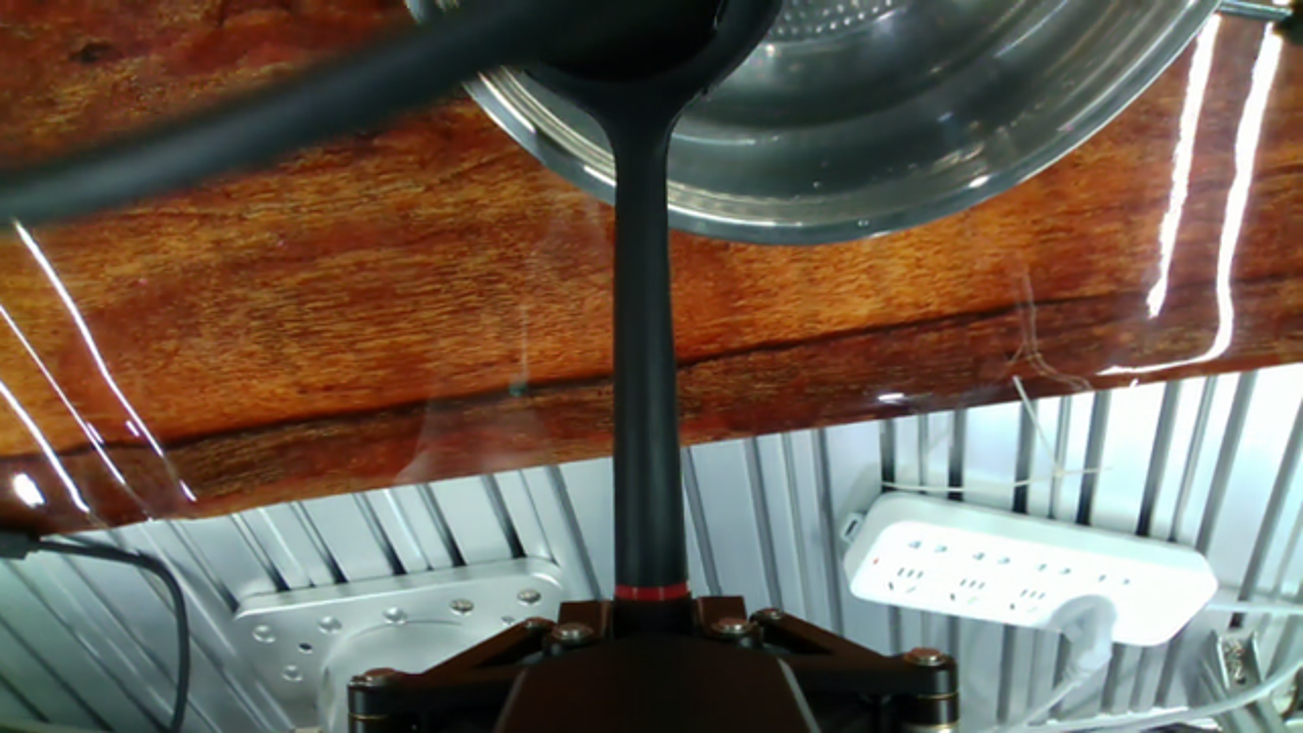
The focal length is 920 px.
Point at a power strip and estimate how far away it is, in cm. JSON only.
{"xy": [1018, 581], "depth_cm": 58.9}
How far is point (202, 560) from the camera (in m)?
0.594
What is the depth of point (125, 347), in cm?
49.1
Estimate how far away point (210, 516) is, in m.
0.569
